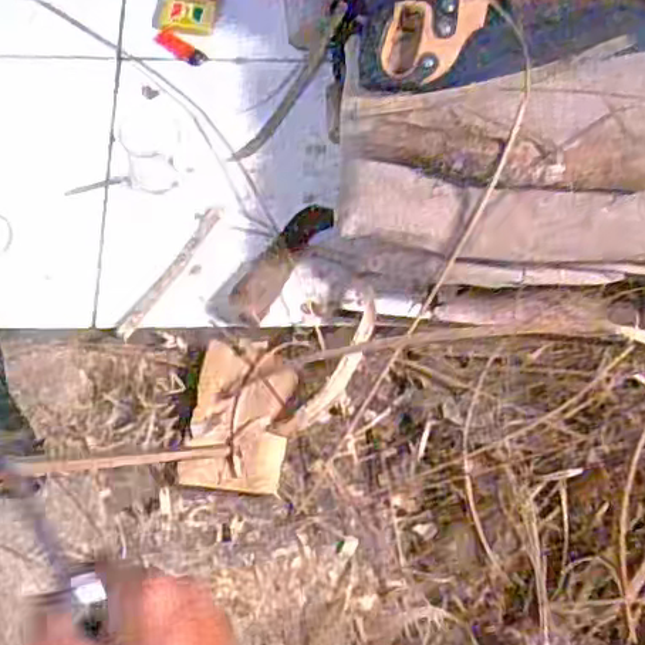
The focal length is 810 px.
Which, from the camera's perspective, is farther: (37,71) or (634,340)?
(37,71)

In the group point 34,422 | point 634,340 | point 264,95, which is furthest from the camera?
point 264,95

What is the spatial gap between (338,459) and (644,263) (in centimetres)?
39.0

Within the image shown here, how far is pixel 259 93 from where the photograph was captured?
1.058 m

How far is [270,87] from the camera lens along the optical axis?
106.1 cm

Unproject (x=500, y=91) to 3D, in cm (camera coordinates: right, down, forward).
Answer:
(19.3, -25.0, 88.4)

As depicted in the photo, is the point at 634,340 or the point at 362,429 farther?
the point at 362,429

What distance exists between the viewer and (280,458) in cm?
90.4

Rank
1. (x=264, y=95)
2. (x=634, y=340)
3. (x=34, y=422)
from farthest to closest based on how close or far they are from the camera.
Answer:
(x=264, y=95), (x=34, y=422), (x=634, y=340)

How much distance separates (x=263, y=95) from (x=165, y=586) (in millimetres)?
799

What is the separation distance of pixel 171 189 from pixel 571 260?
487mm

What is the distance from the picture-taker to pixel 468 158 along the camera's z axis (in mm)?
830

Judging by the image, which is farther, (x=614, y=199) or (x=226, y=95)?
(x=226, y=95)

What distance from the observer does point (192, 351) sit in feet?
3.131

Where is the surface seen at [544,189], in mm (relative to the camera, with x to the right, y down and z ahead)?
(225, -134, 824)

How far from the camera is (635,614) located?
31.44 inches

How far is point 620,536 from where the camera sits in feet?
2.676

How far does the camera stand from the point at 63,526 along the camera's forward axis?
2.934 ft

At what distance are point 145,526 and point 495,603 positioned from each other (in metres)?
0.383

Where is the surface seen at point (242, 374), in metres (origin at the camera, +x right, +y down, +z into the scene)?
(-0.090, 0.058, 0.918)

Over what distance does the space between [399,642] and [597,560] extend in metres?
0.220

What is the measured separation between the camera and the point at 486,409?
906 mm

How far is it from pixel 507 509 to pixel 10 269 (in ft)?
2.057
